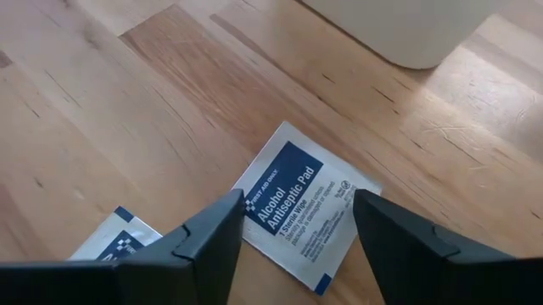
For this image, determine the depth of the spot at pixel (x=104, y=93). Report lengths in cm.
12.4cm.

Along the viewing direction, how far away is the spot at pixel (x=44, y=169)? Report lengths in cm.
10.9cm from the camera.

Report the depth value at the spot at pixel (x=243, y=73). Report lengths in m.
I'd estimate 0.135m.

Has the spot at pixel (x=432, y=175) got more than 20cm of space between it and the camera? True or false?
False

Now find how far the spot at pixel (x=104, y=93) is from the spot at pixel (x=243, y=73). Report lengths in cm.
I'd say 6.5cm.

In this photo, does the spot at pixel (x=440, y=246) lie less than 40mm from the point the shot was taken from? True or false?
False

